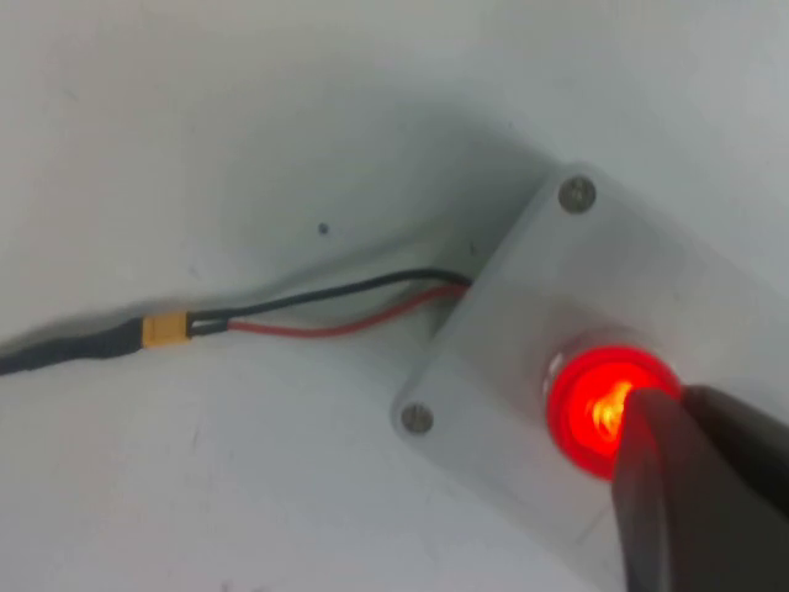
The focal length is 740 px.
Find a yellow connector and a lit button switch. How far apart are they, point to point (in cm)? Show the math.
Yellow connector: at (164, 332), depth ≈ 24.9 cm
Lit button switch: at (588, 408), depth ≈ 14.7 cm
Gap in the image plane ≈ 11.4 cm
Depth gap = 24.9 - 14.7 = 10.2 cm
Straight-line distance = √(gap in the image plane² + depth gap²) = √(11.4² + 10.2²) = 15.3 cm
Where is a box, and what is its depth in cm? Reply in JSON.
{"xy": [517, 308], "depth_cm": 16.3}
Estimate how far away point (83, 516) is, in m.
0.27
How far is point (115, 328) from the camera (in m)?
0.26
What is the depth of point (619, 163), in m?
0.22
